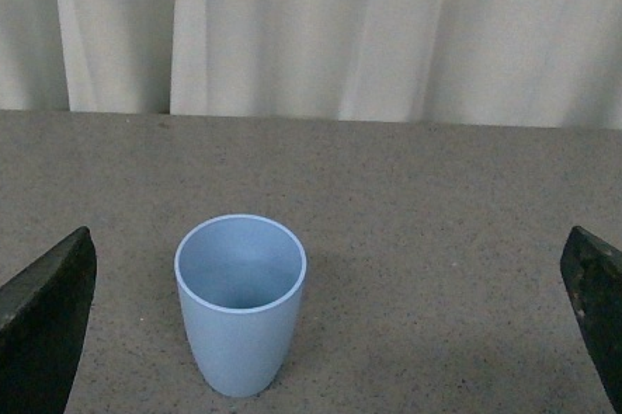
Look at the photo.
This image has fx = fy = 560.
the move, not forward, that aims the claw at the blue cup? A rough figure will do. Left 0.03 metres, then down 0.20 metres.
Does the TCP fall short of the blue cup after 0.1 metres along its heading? Yes.
